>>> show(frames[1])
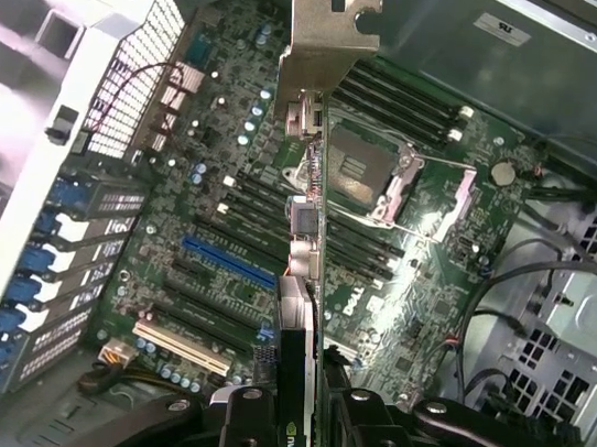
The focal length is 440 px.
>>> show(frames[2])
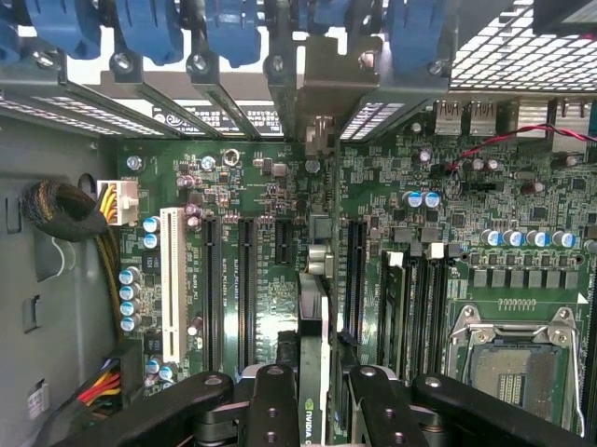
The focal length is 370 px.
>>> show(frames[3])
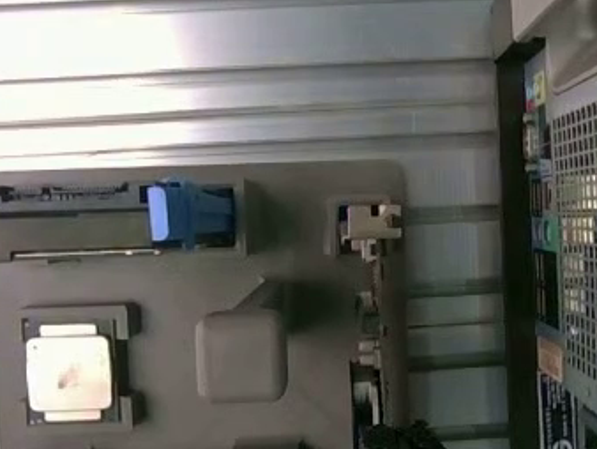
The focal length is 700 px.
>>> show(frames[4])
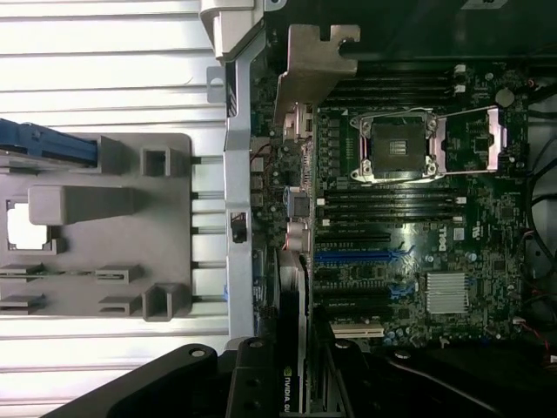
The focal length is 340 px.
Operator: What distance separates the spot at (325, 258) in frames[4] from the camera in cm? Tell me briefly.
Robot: I'd say 37.3cm.
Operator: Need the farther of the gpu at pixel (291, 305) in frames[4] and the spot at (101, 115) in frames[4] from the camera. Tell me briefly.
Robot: The more distant is the spot at (101, 115) in frames[4].
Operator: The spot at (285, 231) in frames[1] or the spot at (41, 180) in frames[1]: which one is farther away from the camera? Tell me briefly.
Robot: Farther: the spot at (285, 231) in frames[1]
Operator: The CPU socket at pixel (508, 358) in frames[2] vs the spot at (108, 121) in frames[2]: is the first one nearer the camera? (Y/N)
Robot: N.
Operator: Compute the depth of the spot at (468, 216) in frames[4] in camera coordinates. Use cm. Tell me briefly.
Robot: Approximately 37.2cm.
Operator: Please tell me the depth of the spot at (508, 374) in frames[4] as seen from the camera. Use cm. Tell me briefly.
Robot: It's roughly 31.4cm from the lens.
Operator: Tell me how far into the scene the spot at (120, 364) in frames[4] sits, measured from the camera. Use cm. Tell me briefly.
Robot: Roughly 40.0cm.
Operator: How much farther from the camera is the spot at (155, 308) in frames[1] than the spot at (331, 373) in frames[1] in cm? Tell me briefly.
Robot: Around 22.8cm, I think.
